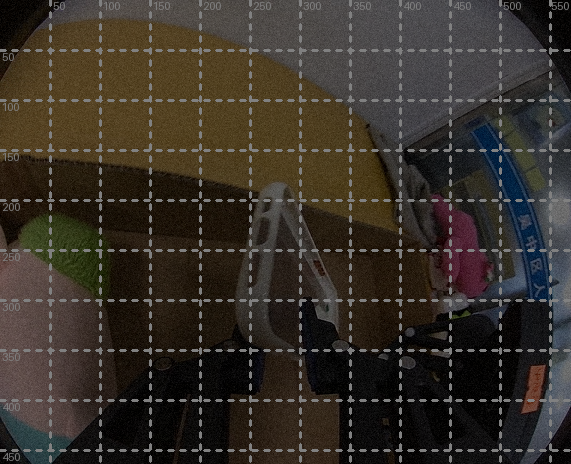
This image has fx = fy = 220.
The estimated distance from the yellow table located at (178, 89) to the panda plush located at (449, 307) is 67.0 cm.
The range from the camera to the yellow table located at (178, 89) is 20.4 cm.
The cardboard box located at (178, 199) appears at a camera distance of 10.6 cm.
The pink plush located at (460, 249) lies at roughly 45.7 cm from the camera.
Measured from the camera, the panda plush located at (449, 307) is 40.3 cm away.
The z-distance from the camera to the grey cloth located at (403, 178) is 51.9 cm.
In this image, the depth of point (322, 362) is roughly 7.2 cm.
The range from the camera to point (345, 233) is 19.4 cm.
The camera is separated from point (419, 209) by 48.1 cm.
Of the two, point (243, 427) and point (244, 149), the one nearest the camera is point (243, 427).
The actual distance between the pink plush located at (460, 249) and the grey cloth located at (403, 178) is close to 25.8 cm.
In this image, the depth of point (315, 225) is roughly 16.7 cm.
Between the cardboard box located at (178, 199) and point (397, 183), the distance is 52.6 cm.
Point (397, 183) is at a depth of 48.2 cm.
